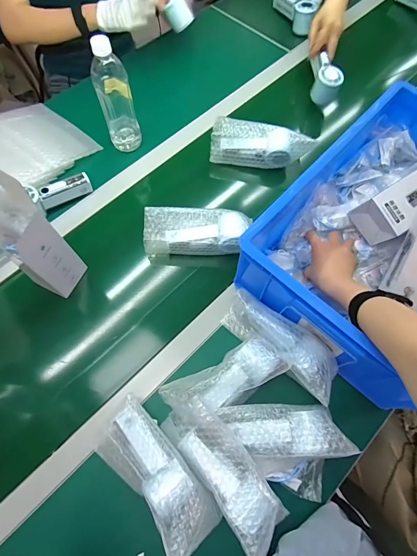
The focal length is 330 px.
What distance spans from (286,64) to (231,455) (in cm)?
83.0

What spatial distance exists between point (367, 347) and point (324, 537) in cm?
24.1

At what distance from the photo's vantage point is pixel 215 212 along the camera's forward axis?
607 mm

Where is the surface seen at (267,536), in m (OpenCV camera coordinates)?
(0.075, 0.330, 0.423)

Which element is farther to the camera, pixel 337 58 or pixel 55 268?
pixel 337 58

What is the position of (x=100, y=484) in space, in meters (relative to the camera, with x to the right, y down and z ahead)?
(-0.159, 0.305, 0.491)

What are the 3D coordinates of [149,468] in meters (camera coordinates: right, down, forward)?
(-0.083, 0.266, 0.463)

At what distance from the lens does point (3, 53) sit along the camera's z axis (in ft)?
4.560

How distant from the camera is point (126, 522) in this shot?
0.480 meters

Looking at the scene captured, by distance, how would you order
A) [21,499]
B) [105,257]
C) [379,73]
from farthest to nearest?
[379,73]
[105,257]
[21,499]

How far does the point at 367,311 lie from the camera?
41.3 centimetres

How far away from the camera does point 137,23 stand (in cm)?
71.1

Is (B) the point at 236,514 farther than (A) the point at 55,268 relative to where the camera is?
No

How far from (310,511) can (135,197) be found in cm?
77.3

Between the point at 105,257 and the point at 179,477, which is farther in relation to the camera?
the point at 105,257

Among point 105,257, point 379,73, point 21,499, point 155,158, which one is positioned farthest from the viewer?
point 379,73

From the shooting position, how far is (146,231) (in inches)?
23.42

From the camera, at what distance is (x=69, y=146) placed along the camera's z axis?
70.6 cm

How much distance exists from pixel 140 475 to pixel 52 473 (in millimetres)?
139

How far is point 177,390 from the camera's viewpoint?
19.95 inches

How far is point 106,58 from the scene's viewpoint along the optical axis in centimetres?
56.9

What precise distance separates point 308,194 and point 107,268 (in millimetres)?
575

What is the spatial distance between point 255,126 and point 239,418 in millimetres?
564
